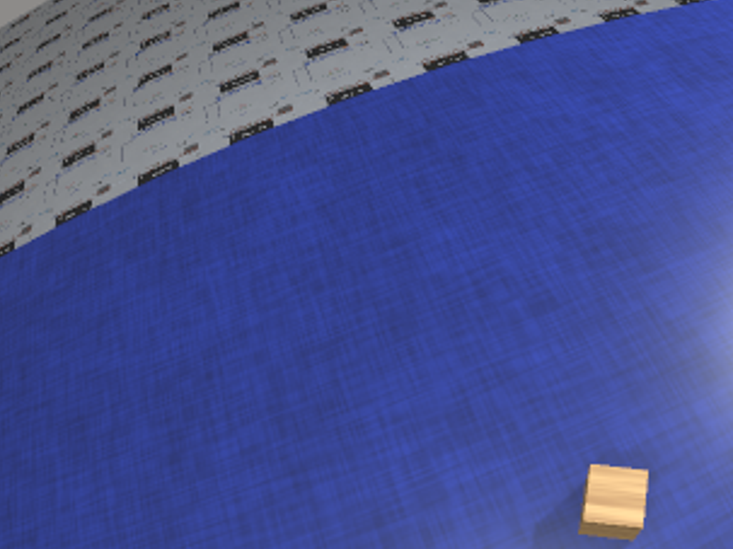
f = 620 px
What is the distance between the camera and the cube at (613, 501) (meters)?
about 0.261 meters
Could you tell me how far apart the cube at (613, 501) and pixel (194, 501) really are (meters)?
about 0.235 meters
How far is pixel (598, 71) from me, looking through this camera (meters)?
about 0.490 meters
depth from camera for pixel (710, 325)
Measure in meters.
about 0.331 meters
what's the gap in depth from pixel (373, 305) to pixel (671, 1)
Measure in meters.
about 1.731 meters
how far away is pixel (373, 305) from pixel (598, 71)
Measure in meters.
about 0.290 meters
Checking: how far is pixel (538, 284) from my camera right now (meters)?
about 0.377 meters
